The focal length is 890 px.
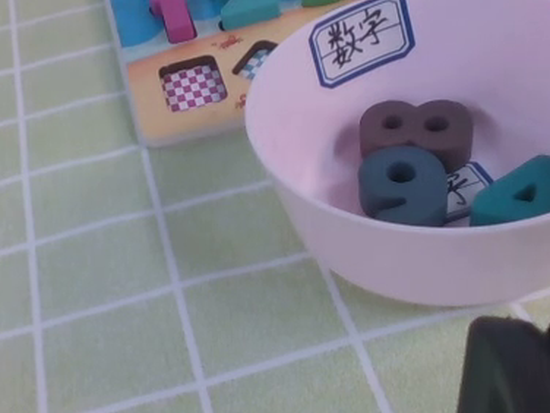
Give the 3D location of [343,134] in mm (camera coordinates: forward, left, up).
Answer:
(366, -28, 30)

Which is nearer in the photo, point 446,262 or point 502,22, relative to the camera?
point 446,262

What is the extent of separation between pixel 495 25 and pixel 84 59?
0.212 meters

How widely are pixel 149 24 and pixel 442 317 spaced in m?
0.230

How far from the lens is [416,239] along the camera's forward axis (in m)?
0.268

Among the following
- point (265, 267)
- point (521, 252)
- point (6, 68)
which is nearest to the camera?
point (521, 252)

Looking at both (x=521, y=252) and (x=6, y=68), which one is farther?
(x=6, y=68)

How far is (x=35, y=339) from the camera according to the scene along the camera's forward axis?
32.1 centimetres

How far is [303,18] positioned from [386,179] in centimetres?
14.3

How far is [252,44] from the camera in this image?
0.430 meters

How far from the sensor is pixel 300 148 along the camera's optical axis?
35.0cm

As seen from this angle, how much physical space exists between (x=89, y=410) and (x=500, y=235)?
0.470ft

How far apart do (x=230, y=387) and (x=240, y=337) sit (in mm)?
21

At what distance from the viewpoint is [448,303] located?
30.5 centimetres

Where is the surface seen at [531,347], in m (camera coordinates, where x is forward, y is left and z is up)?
(0.106, -0.029, -0.016)

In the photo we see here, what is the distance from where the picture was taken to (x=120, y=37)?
44.6 centimetres

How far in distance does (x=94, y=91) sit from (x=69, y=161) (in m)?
0.054

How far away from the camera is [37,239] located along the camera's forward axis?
36.1cm

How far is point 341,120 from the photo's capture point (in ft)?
1.204

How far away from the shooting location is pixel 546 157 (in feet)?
1.073

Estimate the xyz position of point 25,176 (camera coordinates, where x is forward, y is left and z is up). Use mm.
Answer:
(394, 112, 14)

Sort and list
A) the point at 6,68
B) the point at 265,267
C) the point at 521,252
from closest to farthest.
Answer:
the point at 521,252 → the point at 265,267 → the point at 6,68

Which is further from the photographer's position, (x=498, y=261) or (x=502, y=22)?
(x=502, y=22)
